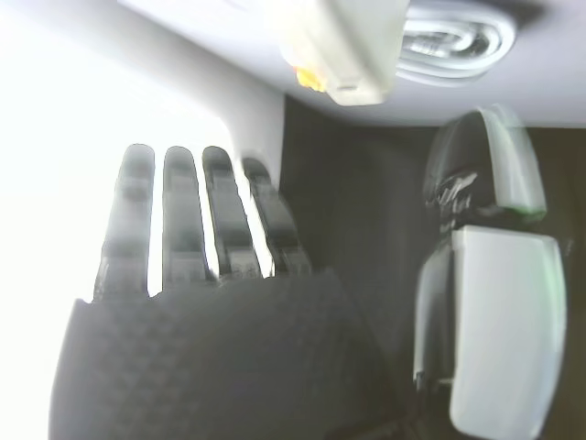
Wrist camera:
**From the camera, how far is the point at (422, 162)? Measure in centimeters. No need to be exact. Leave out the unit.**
55

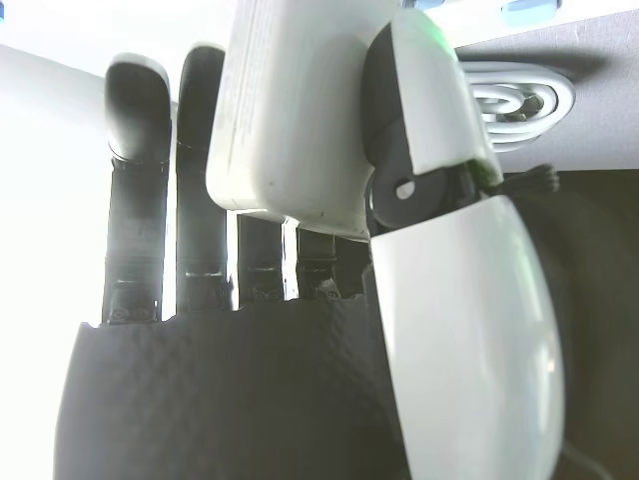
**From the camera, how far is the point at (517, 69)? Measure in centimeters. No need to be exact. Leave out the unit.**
17

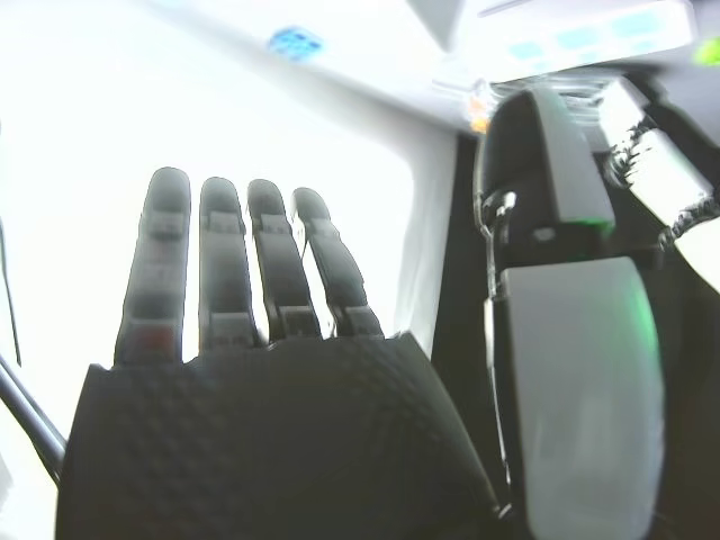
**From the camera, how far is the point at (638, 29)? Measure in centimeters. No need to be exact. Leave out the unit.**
29

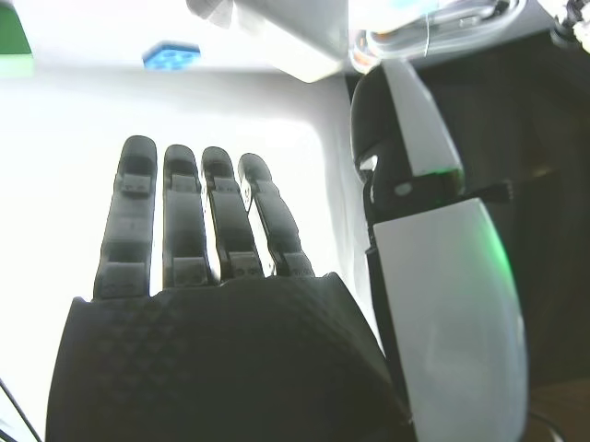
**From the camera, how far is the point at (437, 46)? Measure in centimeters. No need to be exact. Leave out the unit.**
33

